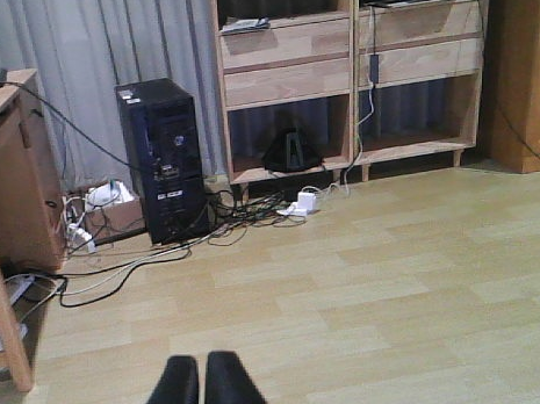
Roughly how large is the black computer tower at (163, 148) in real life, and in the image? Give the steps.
Actual size ≈ 72.6 cm
Edges: (151, 80), (181, 239)
Size in the image = √((181 − 151)² + (239 − 80)²) = 162 px
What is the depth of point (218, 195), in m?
2.836
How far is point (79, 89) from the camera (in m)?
2.505
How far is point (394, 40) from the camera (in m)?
2.474
